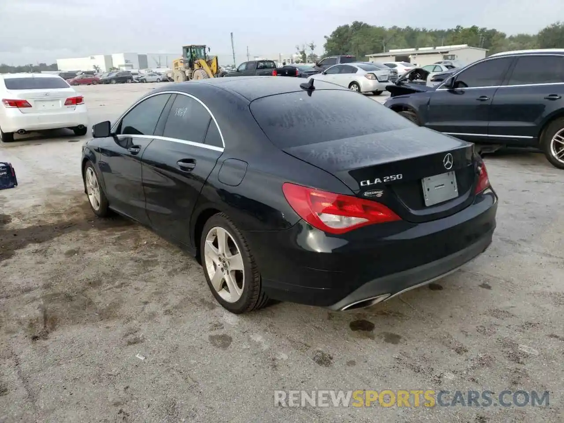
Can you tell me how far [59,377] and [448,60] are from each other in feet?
133

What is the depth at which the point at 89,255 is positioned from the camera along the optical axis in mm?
4484

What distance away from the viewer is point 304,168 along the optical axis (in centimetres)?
280

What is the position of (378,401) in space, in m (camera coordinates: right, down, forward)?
(0.50, 0.98, 2.48)

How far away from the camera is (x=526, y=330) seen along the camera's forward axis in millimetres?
3018

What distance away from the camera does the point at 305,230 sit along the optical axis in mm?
2658

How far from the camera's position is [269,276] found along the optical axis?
2932 millimetres

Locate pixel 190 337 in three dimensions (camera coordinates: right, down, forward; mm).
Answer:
(-588, 810, 3102)

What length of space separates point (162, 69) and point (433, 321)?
76.0 metres

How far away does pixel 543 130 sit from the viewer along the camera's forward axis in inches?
276

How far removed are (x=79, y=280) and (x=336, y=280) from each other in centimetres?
237

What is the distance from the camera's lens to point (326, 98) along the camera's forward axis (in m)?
3.79

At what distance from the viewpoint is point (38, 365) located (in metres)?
2.85

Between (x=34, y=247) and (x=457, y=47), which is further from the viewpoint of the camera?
(x=457, y=47)

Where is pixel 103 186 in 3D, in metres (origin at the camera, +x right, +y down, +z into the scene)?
(-1.89, -0.27, 5.11)

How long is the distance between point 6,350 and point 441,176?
115 inches

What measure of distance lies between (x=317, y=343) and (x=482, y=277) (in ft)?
5.18

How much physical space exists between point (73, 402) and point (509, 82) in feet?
23.9

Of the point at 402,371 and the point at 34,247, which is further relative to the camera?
the point at 34,247

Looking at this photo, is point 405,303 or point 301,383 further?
point 405,303

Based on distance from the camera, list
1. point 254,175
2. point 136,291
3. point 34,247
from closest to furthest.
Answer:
point 254,175
point 136,291
point 34,247

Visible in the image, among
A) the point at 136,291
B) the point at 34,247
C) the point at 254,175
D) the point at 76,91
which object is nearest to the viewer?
the point at 254,175

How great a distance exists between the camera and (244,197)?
9.81 feet
